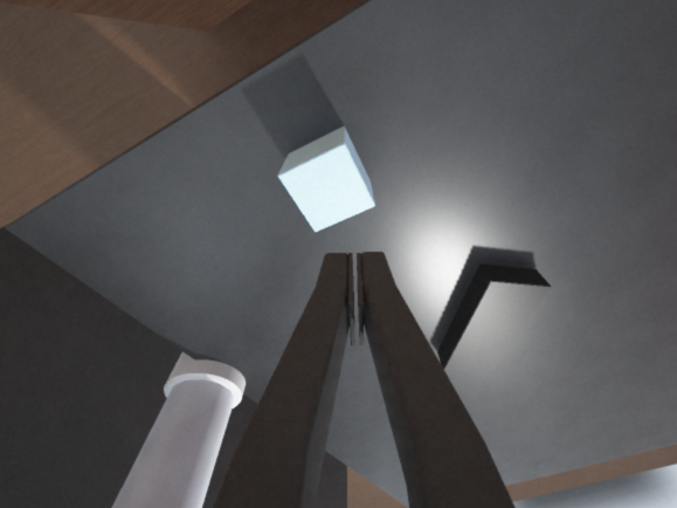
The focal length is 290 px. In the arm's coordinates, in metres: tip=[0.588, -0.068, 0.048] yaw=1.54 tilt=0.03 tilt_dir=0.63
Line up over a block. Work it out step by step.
Block: pixel (327, 180)
Going straight down, the gripper lands at: (350, 191)
Gap right in the picture ≈ -0.014 m
Gap up in the picture ≈ 0.008 m
Picture right, in the arm's axes = (cos(yaw), sin(yaw)) = (cos(1.54), sin(1.54)) = (0.031, 1.000)
Picture up, in the arm's axes = (-sin(yaw), cos(yaw)) = (-1.000, 0.031)
Move = gap right × picture right + gap up × picture up = -0.014 × (0.031, 1.000) + 0.008 × (-1.000, 0.031) = (-0.008, -0.014) m
New position = tip + move = (0.588, -0.068) + (-0.008, -0.014) = (0.580, -0.082) m
Distance to move = √((-0.008)² + (-0.014)²) = 0.016 m
Lined up before moving (within 0.02 m)? 0.016 < 0.02, so yes
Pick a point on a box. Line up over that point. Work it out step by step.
Box: pixel (490, 317)
Going straight down, the gripper lands at: (350, 191)
Gap right in the picture ≈ 0.140 m
Gap up in the picture ≈ -0.158 m
Picture right, in the arm's axes = (cos(yaw), sin(yaw)) = (cos(1.54), sin(1.54)) = (0.031, 1.000)
Picture up, in the arm's axes = (-sin(yaw), cos(yaw)) = (-1.000, 0.031)
Move = gap right × picture right + gap up × picture up = 0.140 × (0.031, 1.000) + (-0.158) × (-1.000, 0.031) = (0.162, 0.135) m
New position = tip + move = (0.588, -0.068) + (0.162, 0.135) = (0.750, 0.067) m
Distance to move = √(0.162² + 0.135²) = 0.211 m
Lined up before moving (within 0.02 m)? 0.211 ≥ 0.02, so no
